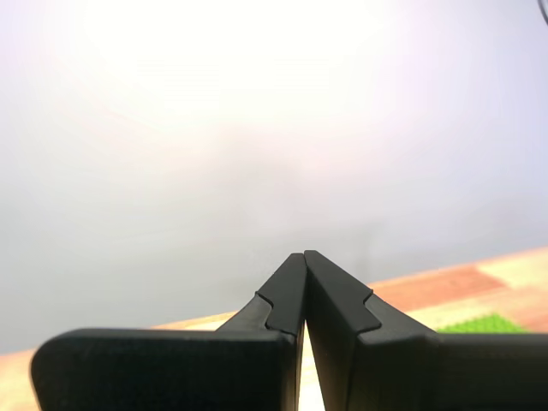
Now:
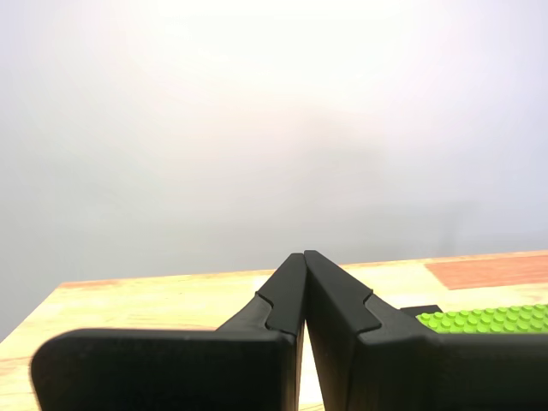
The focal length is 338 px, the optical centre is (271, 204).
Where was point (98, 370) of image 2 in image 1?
on the gripper
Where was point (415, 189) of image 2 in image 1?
[329, 213]
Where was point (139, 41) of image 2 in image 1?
[25, 68]
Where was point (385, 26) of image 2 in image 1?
[290, 61]
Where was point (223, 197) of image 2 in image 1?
[135, 235]
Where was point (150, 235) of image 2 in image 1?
[49, 285]
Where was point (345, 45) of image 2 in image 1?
[254, 78]
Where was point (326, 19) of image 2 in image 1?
[234, 52]
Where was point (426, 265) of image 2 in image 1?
hidden
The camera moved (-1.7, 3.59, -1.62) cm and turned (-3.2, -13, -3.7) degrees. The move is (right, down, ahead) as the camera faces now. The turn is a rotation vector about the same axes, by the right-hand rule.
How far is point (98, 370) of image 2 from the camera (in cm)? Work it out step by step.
In image 1: it moves with the camera, so can't triangulate
Estimated depth ≈ 3.5 cm
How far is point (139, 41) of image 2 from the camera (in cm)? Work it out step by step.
In image 1: (25, 68)
Lens distortion: small
With the camera's turn undone = (25, 68) rotated by (3.2, 13, 3.7) degrees = (132, 52)
Parallax in y = 52 − 41 = 11 px
Pixels from centre = 52 − 204 = -152 px
Depth = (focal length × move down − pixels from centre × move ahead) / parallax = (338 × 3.59 − (-152) × (-1.62)) / 11 = (1213.42 − 246.24) / 11 = 967.18 / 11 = 87.9 cm
